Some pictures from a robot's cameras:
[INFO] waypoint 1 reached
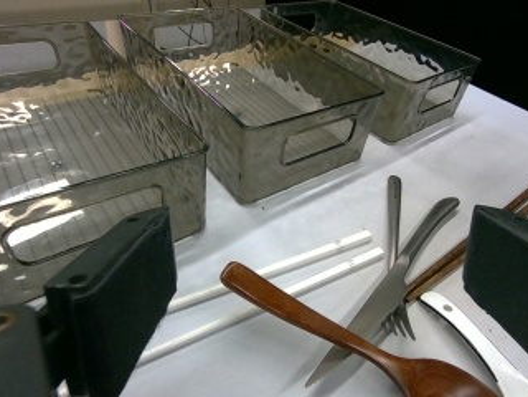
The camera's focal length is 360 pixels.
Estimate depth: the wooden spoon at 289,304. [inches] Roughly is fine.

8

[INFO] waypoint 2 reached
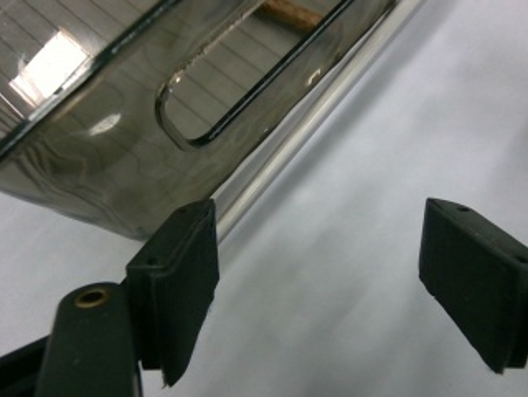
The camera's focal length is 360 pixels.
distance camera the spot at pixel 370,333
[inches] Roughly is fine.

5

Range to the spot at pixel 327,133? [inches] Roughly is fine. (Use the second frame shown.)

6

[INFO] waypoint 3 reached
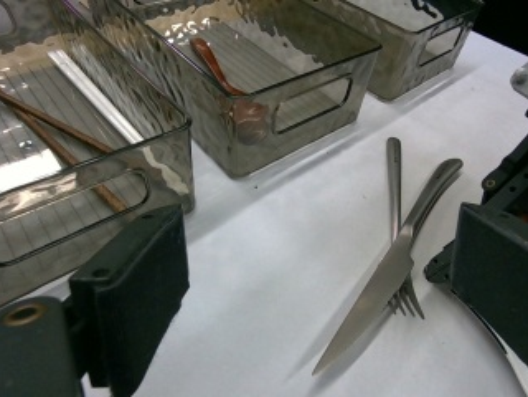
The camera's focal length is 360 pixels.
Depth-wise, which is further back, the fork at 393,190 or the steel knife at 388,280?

fork

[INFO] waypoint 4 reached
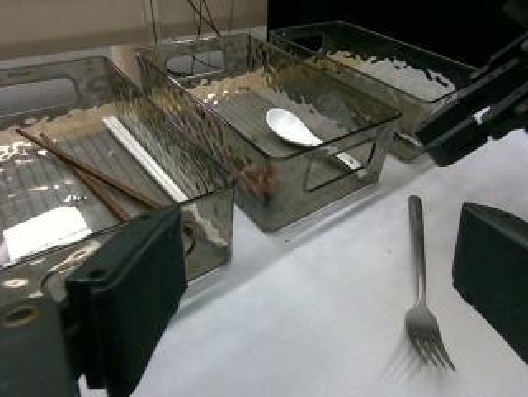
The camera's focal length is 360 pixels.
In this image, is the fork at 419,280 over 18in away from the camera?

No

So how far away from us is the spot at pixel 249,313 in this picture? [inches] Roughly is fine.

10

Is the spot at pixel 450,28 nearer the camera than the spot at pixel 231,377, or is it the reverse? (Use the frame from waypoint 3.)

spot at pixel 231,377

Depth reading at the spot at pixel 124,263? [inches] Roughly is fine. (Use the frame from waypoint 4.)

3

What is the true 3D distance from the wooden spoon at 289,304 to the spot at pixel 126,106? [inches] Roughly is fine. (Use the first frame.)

10

